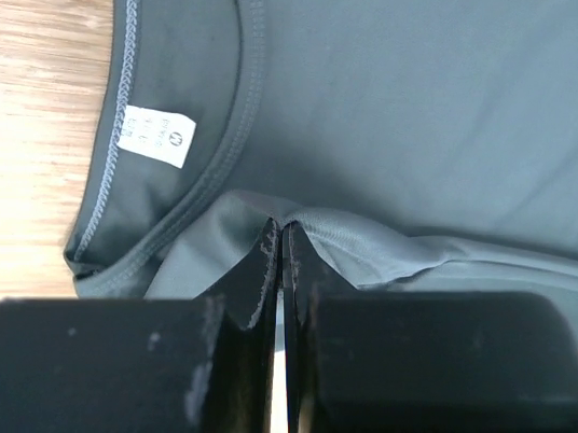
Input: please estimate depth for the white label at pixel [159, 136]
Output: around 19.6 centimetres
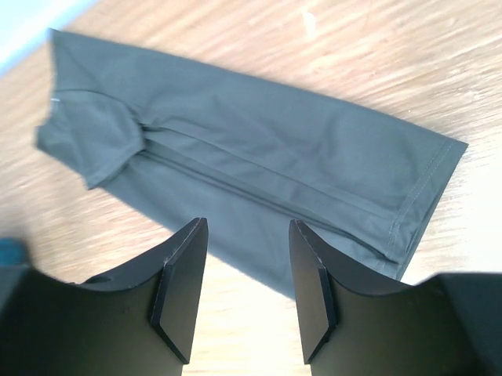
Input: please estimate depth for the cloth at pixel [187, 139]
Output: around 40.7 centimetres
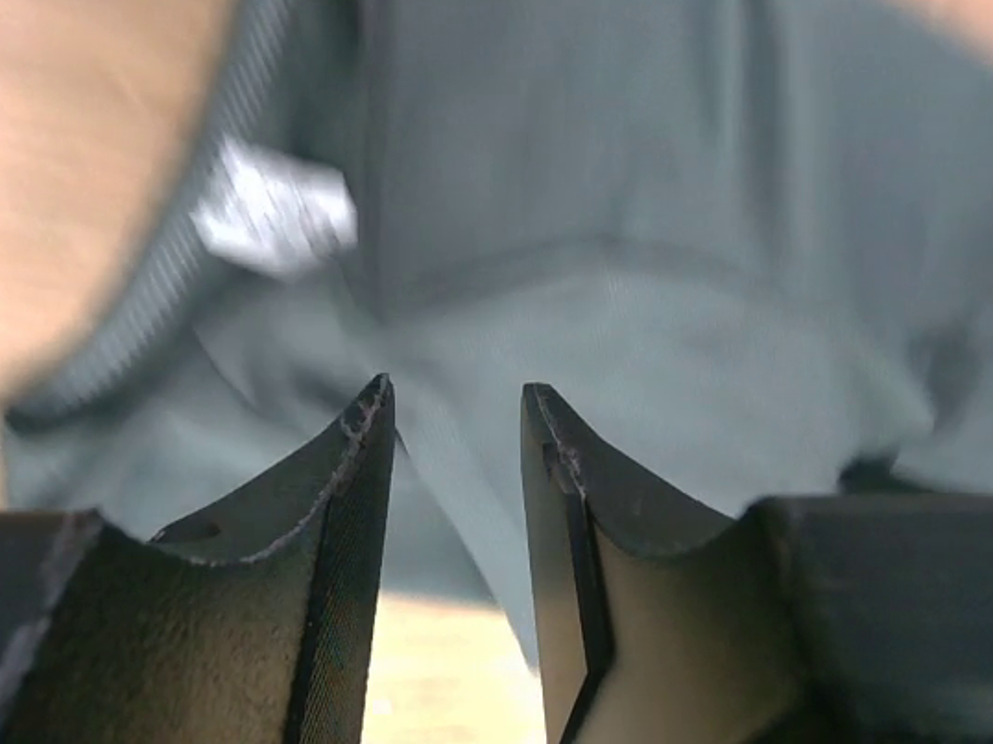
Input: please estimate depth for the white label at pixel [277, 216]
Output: around 16.3 centimetres
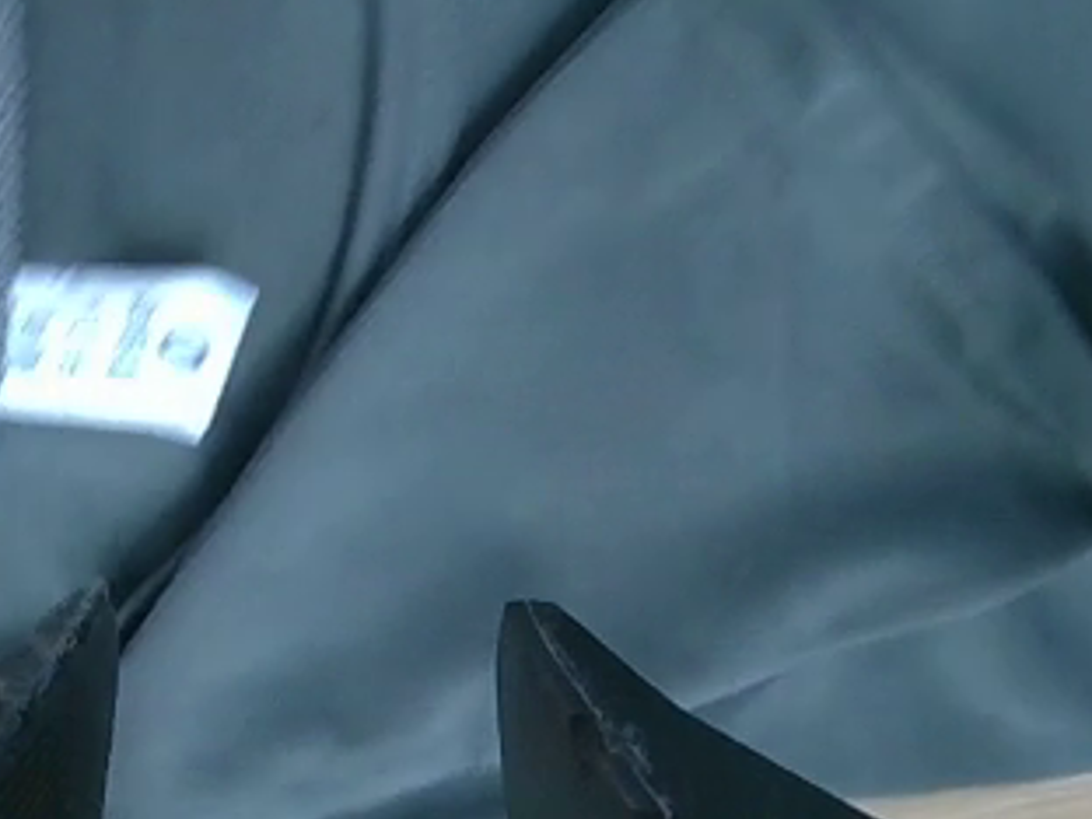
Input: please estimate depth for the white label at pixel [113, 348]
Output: around 18.5 centimetres
